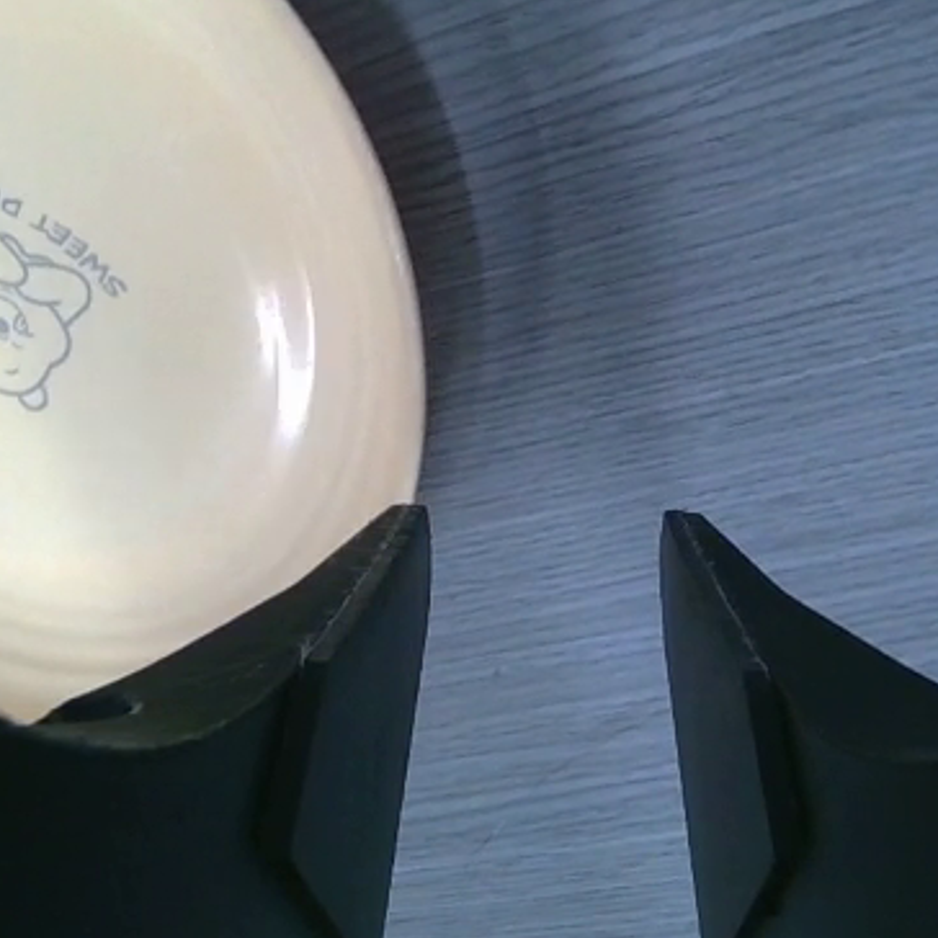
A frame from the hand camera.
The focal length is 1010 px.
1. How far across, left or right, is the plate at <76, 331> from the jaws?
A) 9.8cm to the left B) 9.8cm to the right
A
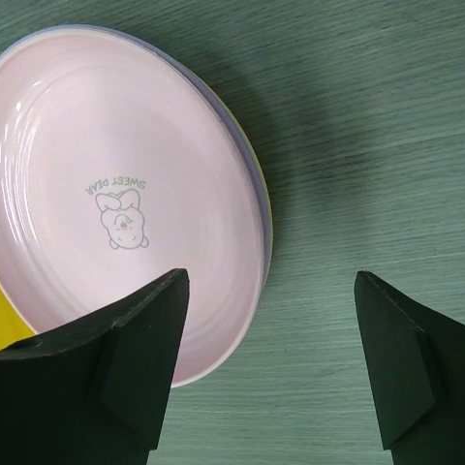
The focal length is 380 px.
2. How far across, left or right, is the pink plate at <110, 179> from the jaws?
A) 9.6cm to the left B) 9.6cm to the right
A
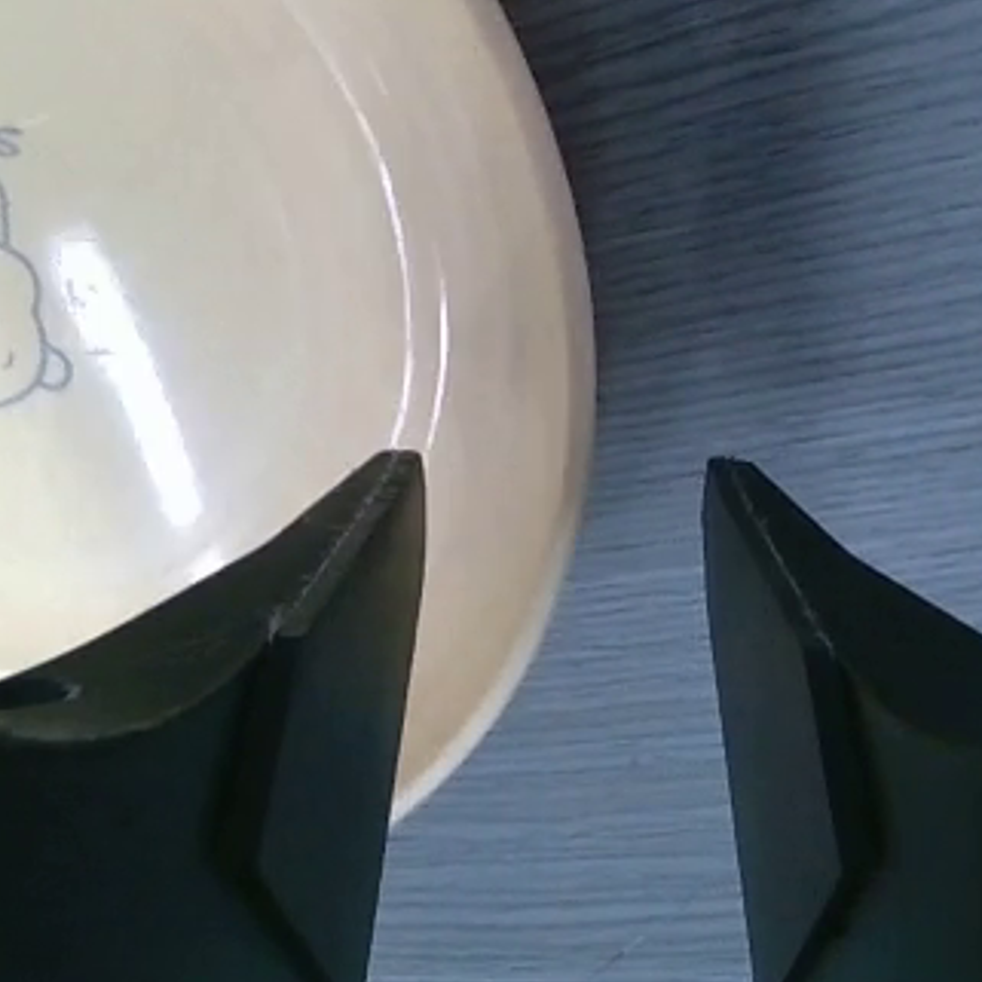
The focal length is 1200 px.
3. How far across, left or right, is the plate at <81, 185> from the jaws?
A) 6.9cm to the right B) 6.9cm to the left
B
